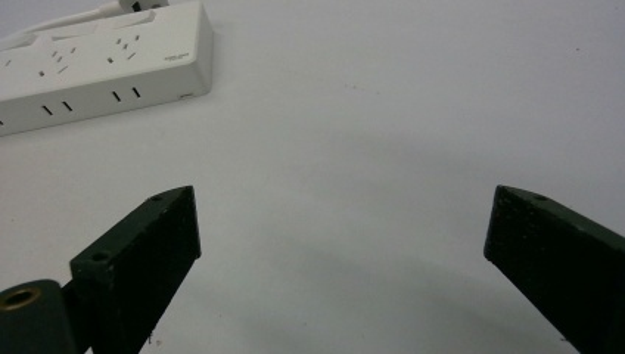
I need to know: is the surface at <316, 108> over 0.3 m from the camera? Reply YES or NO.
NO.
